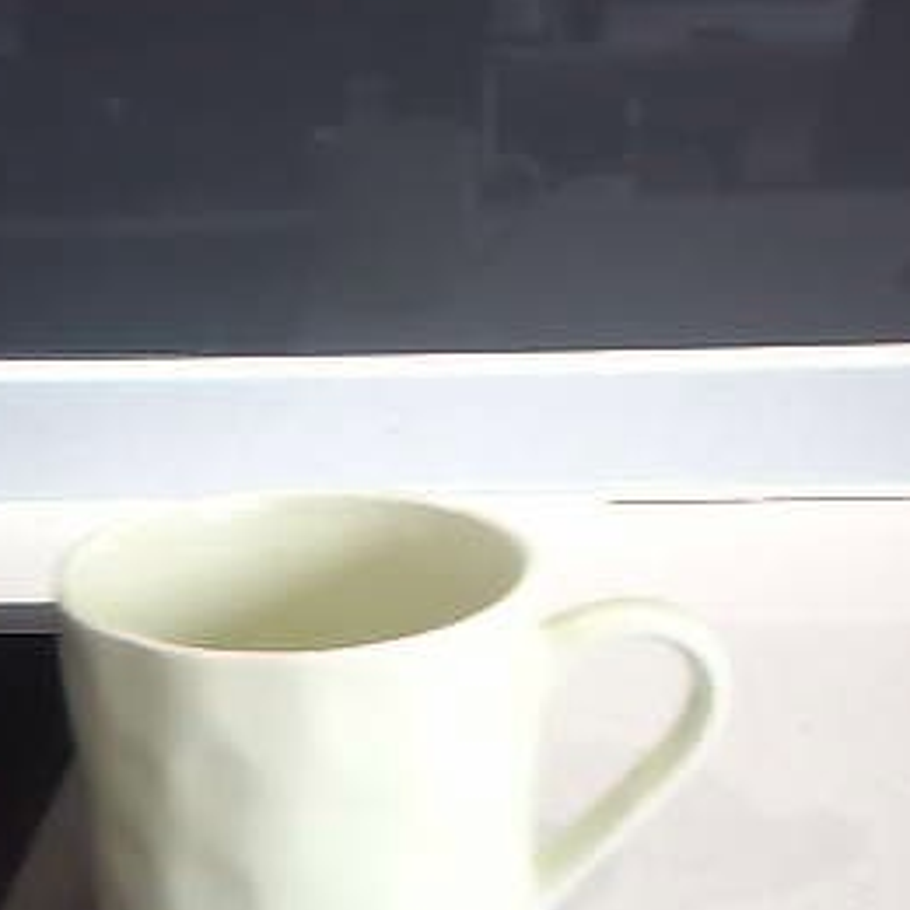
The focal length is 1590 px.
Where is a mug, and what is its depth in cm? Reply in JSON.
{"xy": [309, 680], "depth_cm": 25.5}
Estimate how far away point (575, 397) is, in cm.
59.8
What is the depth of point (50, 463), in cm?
61.0
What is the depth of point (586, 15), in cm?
57.1
